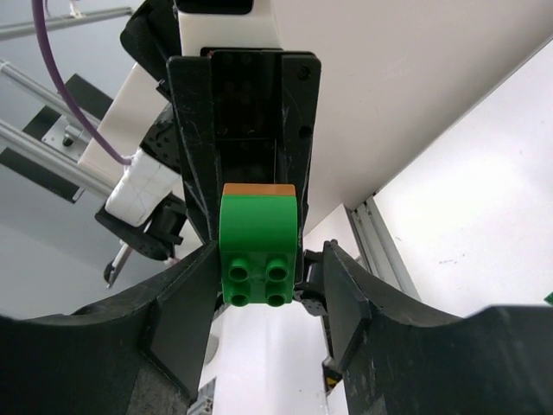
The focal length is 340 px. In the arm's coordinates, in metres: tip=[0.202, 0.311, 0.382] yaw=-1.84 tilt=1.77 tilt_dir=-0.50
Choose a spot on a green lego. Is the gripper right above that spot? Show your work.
Green lego: pixel (257, 226)
Going straight down, the gripper lands at: (270, 248)
Error right in the image: about 0.007 m, after correcting for the viewing angle (in raw pixels, the point is left of the landing spot)
Error up in the image: about -0.004 m
Image right, in the arm's axes = (cos(yaw), sin(yaw)) = (cos(-1.84), sin(-1.84)) = (-0.266, -0.964)
Image up, in the arm's axes = (-sin(yaw), cos(yaw)) = (0.964, -0.266)
Move = error right * image right + error up * image up = 0.007 * (-0.266, -0.964) + (-0.004) * (0.964, -0.266) = (-0.006, -0.006) m
Target = tip + move = (0.202, 0.311) + (-0.006, -0.006) = (0.196, 0.305) m
Distance to move = sqrt((-0.006)^2 + (-0.006)^2) = 0.008 m
Lined up (within 0.02 m)? 0.008 < 0.02, so yes
